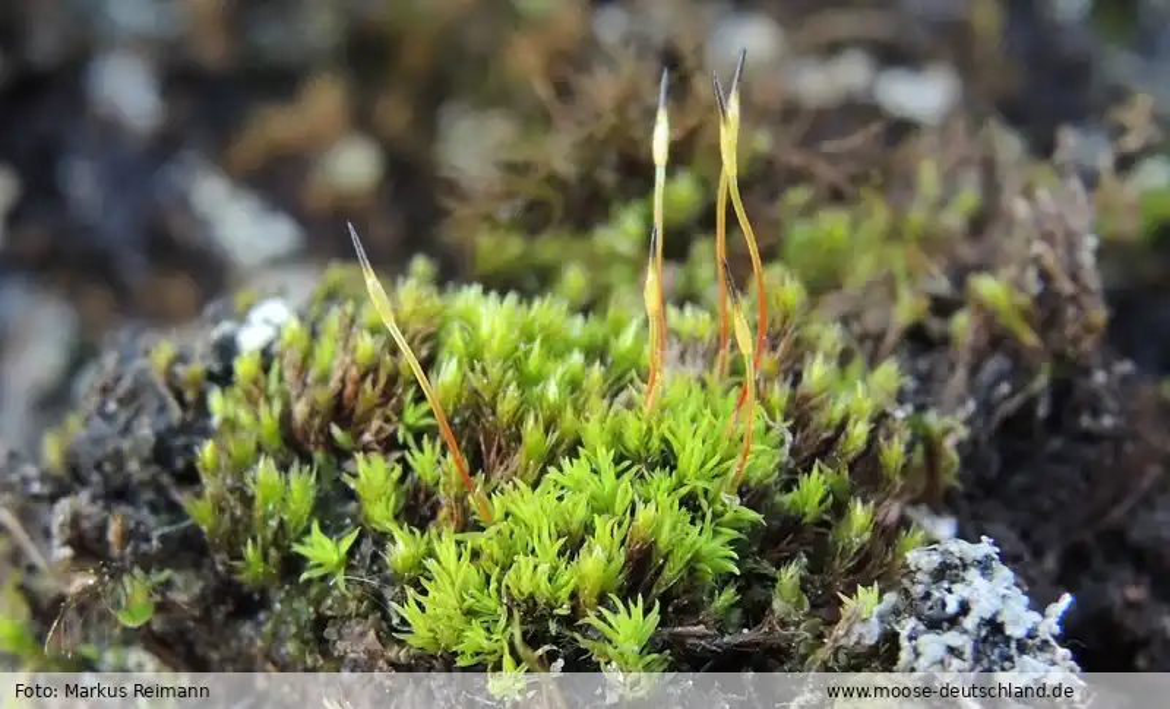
<question>how far the moss clump at column 550, row 487 from the spot at column 685, row 563
(Unit: centimetres)</question>
<answer>0.4 centimetres</answer>
<question>What's the distance from my viewpoint to the moss clump at column 550, row 487?
A. 7.3 centimetres
B. 3.9 centimetres
C. 25.9 centimetres
D. 13.7 centimetres</question>
<answer>B.</answer>
<question>Please determine how far apart the spot at column 497, row 540 and the spot at column 1132, row 510 are.
A. 0.6 centimetres
B. 2.4 centimetres
C. 1.2 centimetres</question>
<answer>B.</answer>
<question>Tell me how far into the scene the spot at column 685, row 563 sits, measured from the camera.
A. 7.2 centimetres
B. 2.0 centimetres
C. 3.7 centimetres</question>
<answer>C.</answer>
<question>From where this photo was taken, how far away is the spot at column 497, row 540?
A. 3.8 centimetres
B. 5.7 centimetres
C. 2.5 centimetres</question>
<answer>A.</answer>
<question>What's the z-distance of the spot at column 364, row 366 from the camera?
A. 4.3 centimetres
B. 6.7 centimetres</question>
<answer>A.</answer>
<question>In this picture, how far from the camera is the spot at column 1132, row 510?
A. 2.9 centimetres
B. 4.8 centimetres
C. 1.8 centimetres
D. 1.1 centimetres</question>
<answer>B.</answer>
